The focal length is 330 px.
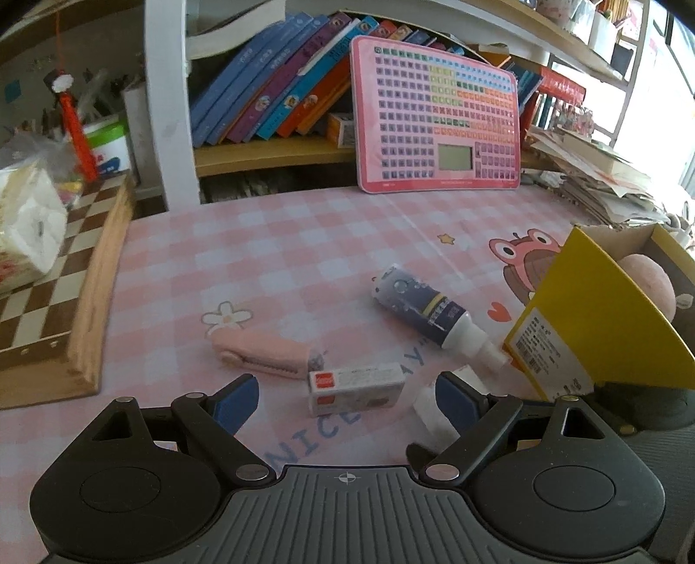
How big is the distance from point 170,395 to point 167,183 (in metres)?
0.248

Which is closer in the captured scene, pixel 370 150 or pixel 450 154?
pixel 370 150

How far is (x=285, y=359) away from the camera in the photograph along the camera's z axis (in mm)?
193

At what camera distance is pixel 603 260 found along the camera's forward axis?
0.148 metres

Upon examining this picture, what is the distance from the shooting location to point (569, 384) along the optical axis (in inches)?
7.27

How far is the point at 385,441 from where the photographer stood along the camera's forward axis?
0.598 feet

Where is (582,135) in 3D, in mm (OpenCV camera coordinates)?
(509, -358, 501)

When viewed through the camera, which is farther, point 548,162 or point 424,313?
point 548,162

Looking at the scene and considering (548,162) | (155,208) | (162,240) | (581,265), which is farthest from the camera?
(548,162)

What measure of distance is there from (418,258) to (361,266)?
0.061m

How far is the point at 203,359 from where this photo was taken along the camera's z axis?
20.7 centimetres

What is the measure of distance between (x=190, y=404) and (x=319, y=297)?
0.178 m

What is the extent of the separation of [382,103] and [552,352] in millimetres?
341

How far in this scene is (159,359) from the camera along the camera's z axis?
20.0cm

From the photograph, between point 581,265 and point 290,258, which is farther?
point 290,258

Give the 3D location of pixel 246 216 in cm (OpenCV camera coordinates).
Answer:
(-11.1, -9.0, 33.2)

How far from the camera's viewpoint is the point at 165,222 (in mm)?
314

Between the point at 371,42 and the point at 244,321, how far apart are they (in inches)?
14.49

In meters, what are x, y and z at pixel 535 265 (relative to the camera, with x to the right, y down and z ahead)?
(0.219, -0.040, 0.335)

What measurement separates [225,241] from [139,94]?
0.232 meters

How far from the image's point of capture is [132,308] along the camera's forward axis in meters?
0.228

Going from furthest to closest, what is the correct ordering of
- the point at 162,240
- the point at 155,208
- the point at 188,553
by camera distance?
the point at 155,208, the point at 162,240, the point at 188,553

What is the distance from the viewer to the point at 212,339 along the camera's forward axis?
7.76 inches
